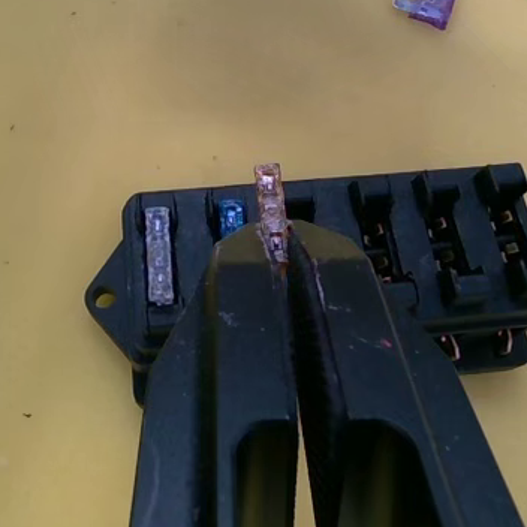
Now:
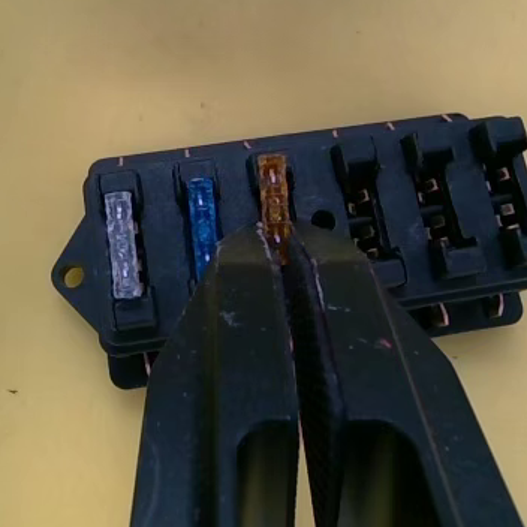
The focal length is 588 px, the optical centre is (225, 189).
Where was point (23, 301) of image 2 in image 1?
[45, 328]
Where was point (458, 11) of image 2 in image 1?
[447, 80]
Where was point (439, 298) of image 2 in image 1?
[449, 327]
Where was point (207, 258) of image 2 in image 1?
hidden
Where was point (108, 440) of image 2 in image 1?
[124, 467]
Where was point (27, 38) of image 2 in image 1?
[61, 93]
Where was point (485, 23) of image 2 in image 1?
[472, 90]
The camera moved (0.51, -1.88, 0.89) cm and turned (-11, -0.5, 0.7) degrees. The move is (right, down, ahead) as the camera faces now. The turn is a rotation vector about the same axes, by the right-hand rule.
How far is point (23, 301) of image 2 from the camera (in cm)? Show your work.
Match in image 1: (45, 328)
Lens distortion: small
With the camera's turn undone = (45, 328) rotated by (11, 0.5, -0.7) degrees = (56, 214)
Shift in y = 214 - 301 = -87 px
Pixels from centre = 214 - 189 = 25 px
Depth = (focal length · move down - pixels from centre · move ahead) / shift = (588 · (-1.88) - 25 · 0.89) / (-87) = (-1105.44 - 22.25) / (-87) = -1127.69 / (-87) = 13.0 cm
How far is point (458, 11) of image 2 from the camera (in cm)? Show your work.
Match in image 1: (447, 80)
Lens distortion: small
With the camera's turn undone = (447, 80) rotated by (11, 0.5, -0.7) degrees = (464, -46)
Shift in y = -46 - 11 = -57 px
Pixels from centre = -46 - 189 = -235 px
Depth = (focal length · move down - pixels from centre · move ahead) / shift = (588 · (-1.88) - (-235) · 0.89) / (-57) = (-1105.44 - (-209.15)) / (-57) = -896.29 / (-57) = 15.7 cm
